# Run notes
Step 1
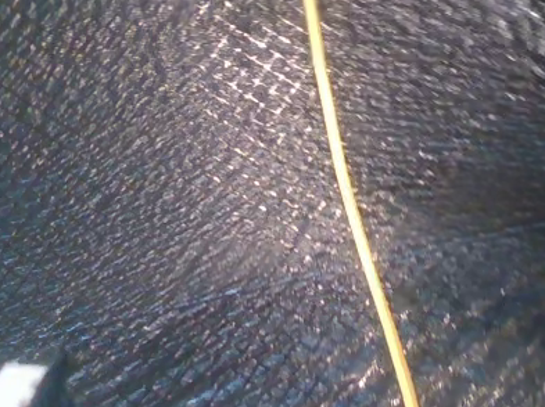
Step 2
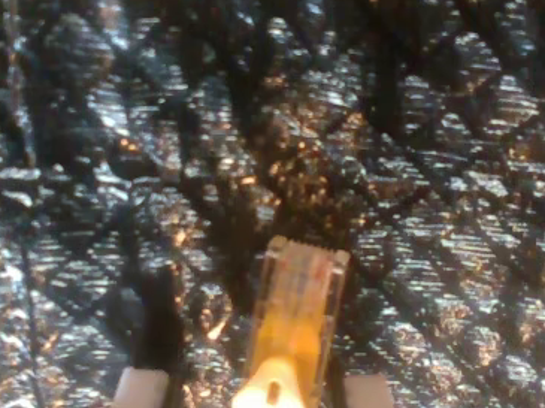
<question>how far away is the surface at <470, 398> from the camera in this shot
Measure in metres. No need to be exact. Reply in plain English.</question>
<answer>Depth: 0.15m.</answer>
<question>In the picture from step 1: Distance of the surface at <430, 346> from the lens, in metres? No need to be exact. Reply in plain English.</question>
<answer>0.39m.</answer>
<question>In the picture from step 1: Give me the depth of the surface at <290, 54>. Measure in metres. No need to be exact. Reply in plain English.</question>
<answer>Its depth is about 0.43m.</answer>
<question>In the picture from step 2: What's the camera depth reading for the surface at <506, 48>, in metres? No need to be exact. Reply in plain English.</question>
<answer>The depth is 0.12m.</answer>
